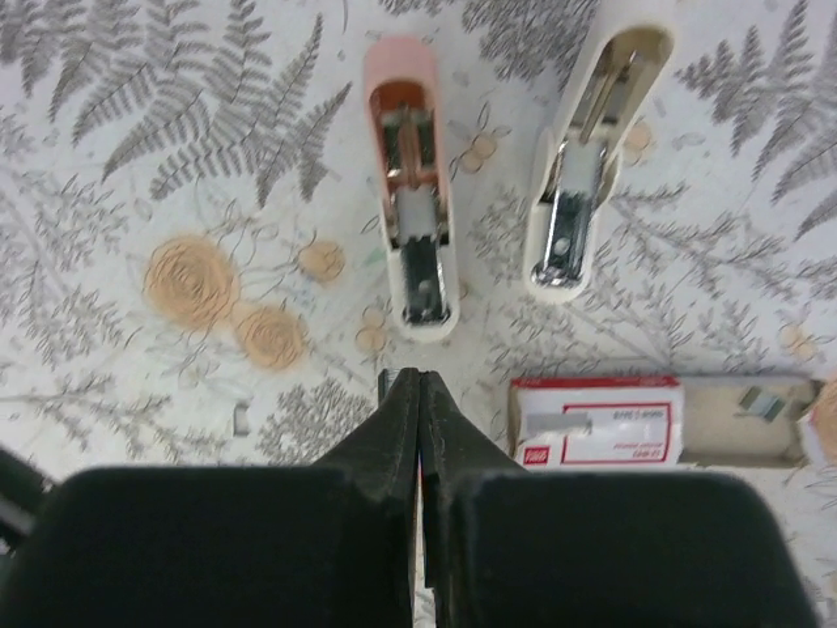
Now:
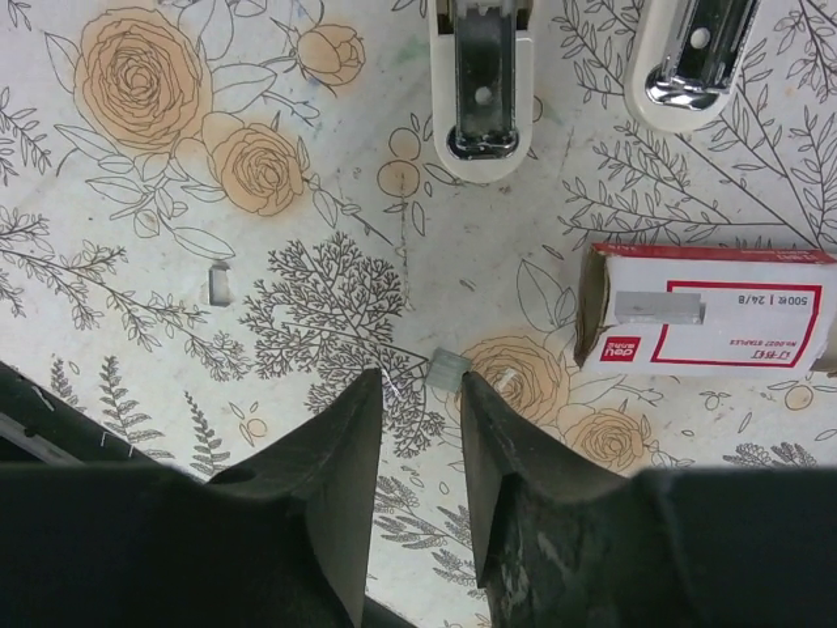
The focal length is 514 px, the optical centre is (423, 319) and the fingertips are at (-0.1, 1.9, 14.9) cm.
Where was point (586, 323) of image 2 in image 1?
[513, 437]
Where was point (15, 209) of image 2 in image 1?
[92, 372]
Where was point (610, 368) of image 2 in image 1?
[532, 469]
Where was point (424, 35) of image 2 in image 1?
[383, 247]
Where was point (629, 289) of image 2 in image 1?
[536, 413]
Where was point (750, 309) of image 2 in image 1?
[623, 422]
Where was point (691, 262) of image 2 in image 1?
[577, 390]
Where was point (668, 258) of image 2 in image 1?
[561, 389]
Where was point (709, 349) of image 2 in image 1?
[600, 452]
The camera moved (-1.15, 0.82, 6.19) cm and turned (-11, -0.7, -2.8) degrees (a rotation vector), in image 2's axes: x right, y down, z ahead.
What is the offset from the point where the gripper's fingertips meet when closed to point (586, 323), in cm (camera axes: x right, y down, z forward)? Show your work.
Match in image 1: (513, 437)
Lens distortion: small
Without the rotation = (513, 437) rotated by (11, 0.7, 2.8) degrees = (514, 341)
Parallax in x = 514 − 586 = -72 px
Pixels from centre = 514 − 423 = 91 px
Depth = (focal length × move right − pixels from centre × move ahead) / parallax = (514 × (-1.15) − 91 × 6.19) / (-72) = (-591.1 − 563.29) / (-72) = -1154.39 / (-72) = 16.0 cm
Right of the camera = (x − centre x) × depth / focal length = (586 − 423) × 16.0 / 514 = 5.1 cm
Down from the camera = (y − centre y) × depth / focal length = (323 − 319) × 16.0 / 514 = 0.1 cm
From the fingertips = (right, down, depth) − fingertips = (5.1, 0.1, 16.0) − (-0.1, 1.9, 14.9) = (5.2, -1.8, 1.1) cm
Between the fingers? no
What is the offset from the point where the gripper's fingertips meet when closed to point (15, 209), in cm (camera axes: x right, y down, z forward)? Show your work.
Match in image 1: (92, 372)
Lens distortion: small
Without the rotation = (92, 372) rotated by (11, 0.7, 2.8) degrees = (101, 257)
Parallax in x = 101 − 15 = 86 px
Pixels from centre = 101 − 423 = -322 px
Depth = (focal length × move right − pixels from centre × move ahead) / parallax = (514 × (-1.15) − (-322) × 6.19) / 86 = (-591.1 − (-1993.18)) / 86 = 1402.08 / 86 = 16.3 cm
Right of the camera ≈ -13.1 cm
Down from the camera ≈ -3.5 cm
From the fingertips = (right, down, depth) − fingertips = (-13.1, -3.5, 16.3) − (-0.1, 1.9, 14.9) = (-13.0, -5.4, 1.4) cm
Between the fingers? no
